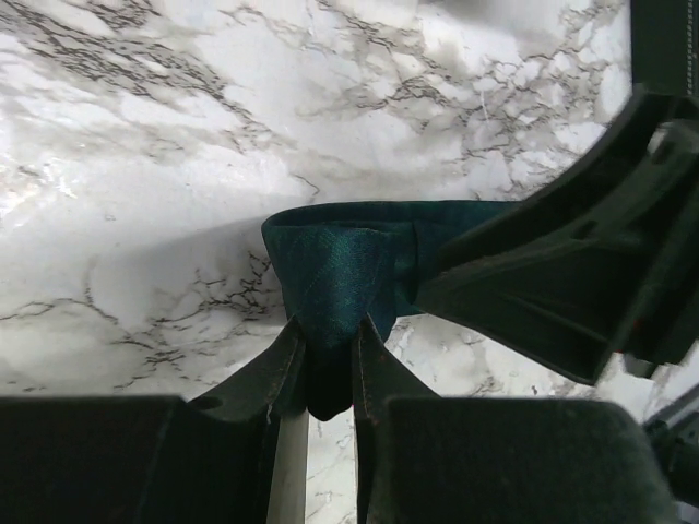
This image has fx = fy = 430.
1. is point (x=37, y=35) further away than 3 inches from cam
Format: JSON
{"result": true}
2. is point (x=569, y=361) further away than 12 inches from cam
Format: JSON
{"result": false}
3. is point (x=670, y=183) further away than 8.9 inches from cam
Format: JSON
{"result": false}
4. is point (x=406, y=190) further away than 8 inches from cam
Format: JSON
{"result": true}
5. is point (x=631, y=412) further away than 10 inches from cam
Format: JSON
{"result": true}
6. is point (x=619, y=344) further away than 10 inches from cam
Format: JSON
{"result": false}
